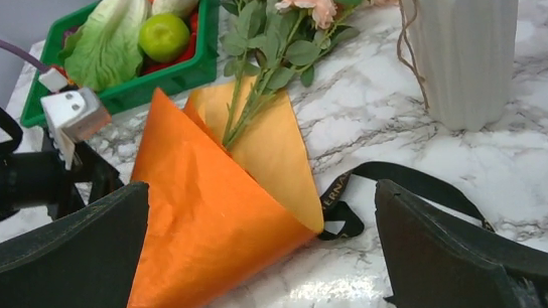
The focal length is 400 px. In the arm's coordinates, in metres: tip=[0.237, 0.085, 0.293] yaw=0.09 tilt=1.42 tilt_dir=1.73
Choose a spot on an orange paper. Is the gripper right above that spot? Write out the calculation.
Orange paper: at (223, 221)
Spot straight below the gripper: (395, 296)
Offset right in the picture: about -0.140 m
Offset up in the picture: about 0.068 m
Picture right, in the arm's axes = (cos(yaw), sin(yaw)) = (cos(0.09), sin(0.09)) = (0.996, 0.090)
Picture up, in the arm's axes = (-sin(yaw), cos(yaw)) = (-0.090, 0.996)
Move = offset right * picture right + offset up * picture up = -0.140 * (0.996, 0.090) + 0.068 * (-0.090, 0.996) = (-0.146, 0.055) m
Target = tip + move = (0.237, 0.085) + (-0.146, 0.055) = (0.091, 0.140) m
Distance to move = sqrt((-0.146)^2 + 0.055^2) = 0.156 m
Lined up (within 0.02 m)? 0.156 >= 0.02, so no
